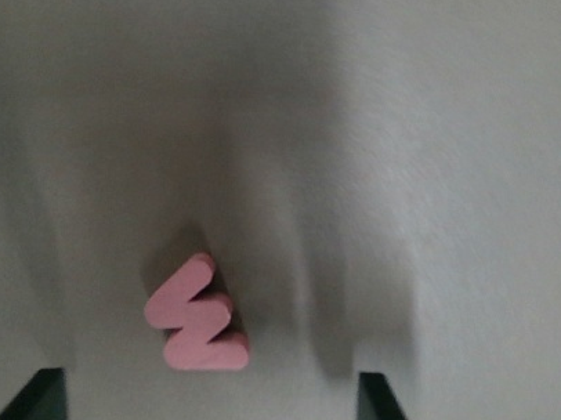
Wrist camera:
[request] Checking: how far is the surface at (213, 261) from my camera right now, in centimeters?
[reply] The surface at (213, 261) sits about 16.1 cm away.
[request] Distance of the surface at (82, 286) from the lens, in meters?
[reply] Somewhere near 0.164 m.
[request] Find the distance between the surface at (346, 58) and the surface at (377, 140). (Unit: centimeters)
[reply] My estimate is 2.6 cm.
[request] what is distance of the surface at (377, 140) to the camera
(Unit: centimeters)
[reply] Its depth is about 15.9 cm.
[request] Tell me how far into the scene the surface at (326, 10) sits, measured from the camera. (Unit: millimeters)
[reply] 152 mm, roughly.
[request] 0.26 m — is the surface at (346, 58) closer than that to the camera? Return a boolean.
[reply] True
